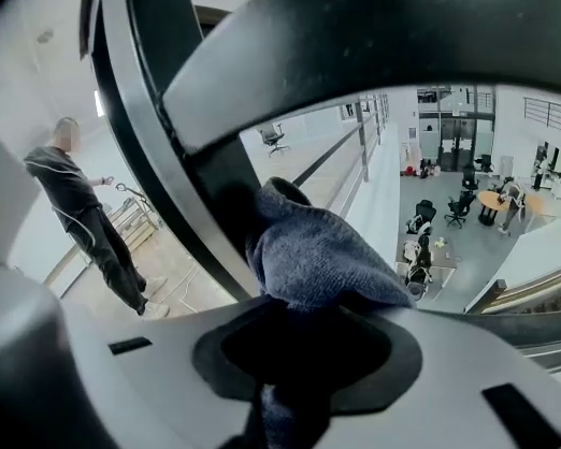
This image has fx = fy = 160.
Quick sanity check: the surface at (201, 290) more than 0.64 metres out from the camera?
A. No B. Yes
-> B.
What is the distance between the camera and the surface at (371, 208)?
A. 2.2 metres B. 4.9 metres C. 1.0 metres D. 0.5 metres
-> C.
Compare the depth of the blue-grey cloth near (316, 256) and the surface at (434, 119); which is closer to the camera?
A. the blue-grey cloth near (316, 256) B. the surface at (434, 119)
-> A.
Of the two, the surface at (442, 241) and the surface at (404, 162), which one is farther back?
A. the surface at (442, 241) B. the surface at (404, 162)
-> B.
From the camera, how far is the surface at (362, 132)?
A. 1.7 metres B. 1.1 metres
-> B.
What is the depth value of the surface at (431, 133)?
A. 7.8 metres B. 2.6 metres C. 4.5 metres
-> C.
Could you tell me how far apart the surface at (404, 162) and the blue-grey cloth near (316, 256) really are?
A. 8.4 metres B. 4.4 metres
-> A.
